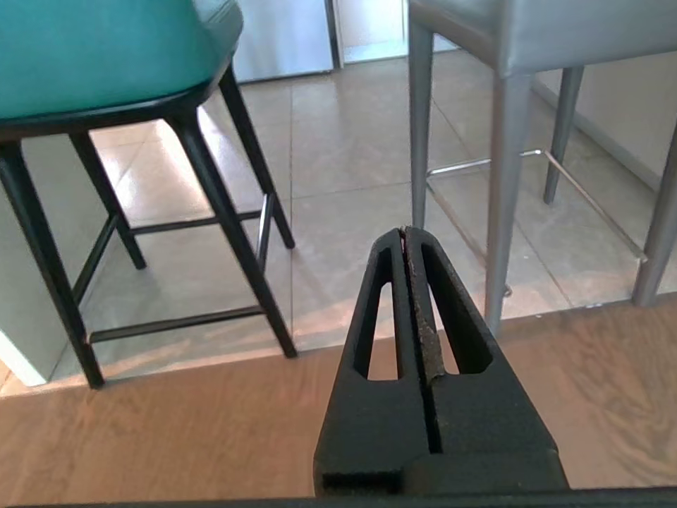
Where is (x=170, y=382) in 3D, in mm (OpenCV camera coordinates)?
(-338, 261, 939)

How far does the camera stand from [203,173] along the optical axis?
719 mm

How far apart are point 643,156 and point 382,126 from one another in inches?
35.87

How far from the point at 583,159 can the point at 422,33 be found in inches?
31.54

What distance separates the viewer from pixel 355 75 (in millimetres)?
2225

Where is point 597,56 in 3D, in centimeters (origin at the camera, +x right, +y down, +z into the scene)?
(34.8, -26.4, 57.6)

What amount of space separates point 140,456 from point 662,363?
97.7 centimetres

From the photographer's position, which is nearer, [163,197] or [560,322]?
[560,322]

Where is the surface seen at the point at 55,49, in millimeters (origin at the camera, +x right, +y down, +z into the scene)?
(-322, -234, 535)

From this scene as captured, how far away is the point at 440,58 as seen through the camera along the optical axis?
7.429 ft

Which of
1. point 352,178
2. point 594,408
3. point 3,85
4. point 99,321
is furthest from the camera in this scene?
point 352,178

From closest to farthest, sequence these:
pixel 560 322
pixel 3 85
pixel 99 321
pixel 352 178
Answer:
pixel 3 85 → pixel 560 322 → pixel 99 321 → pixel 352 178

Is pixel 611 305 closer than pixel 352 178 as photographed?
Yes

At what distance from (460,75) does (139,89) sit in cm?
179.7

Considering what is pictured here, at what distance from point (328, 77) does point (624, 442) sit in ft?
6.677

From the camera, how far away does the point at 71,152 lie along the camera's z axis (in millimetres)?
1176

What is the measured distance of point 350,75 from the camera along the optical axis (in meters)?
2.250

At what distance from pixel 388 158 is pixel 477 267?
2.020 ft

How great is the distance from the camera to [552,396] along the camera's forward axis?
78.7cm

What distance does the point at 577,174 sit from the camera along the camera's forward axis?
1318 mm

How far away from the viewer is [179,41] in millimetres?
578

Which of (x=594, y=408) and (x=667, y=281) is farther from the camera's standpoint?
(x=667, y=281)

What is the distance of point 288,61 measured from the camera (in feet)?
7.319
